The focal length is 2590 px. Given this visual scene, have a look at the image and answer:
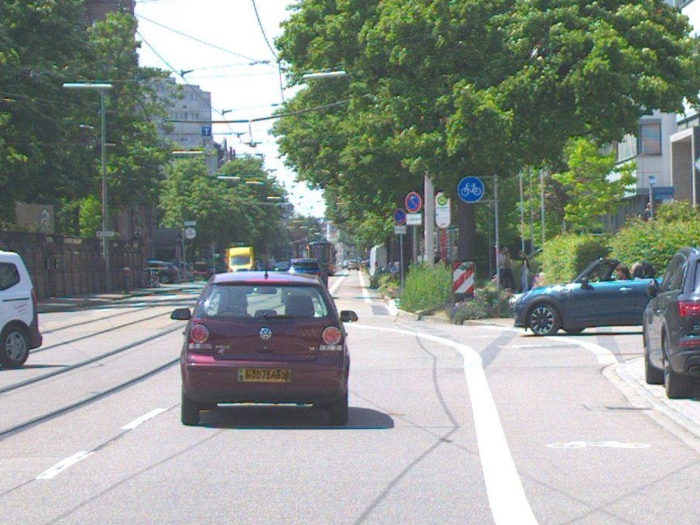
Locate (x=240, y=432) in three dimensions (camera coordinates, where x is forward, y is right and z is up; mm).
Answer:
(23702, -1000, -1544)

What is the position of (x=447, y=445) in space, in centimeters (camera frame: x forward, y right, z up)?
(2210, 83, -155)

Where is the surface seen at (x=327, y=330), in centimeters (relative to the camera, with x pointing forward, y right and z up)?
(2409, -21, -63)

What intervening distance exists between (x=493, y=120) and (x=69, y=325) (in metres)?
20.4

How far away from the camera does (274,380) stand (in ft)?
78.3

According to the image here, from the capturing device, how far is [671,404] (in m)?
28.6

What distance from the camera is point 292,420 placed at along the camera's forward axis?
25.2 metres

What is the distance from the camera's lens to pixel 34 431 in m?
24.0

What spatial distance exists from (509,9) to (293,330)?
37.9m

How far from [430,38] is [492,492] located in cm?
4361

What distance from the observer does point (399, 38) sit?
61581 millimetres

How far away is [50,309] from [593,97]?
23.4 m

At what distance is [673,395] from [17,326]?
1305cm

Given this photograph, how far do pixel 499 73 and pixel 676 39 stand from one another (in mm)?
8699

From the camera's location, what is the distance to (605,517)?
51.7 ft

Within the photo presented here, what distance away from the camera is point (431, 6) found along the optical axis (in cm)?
6079

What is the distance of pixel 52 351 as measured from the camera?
131 ft

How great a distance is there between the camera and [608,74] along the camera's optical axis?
5942cm
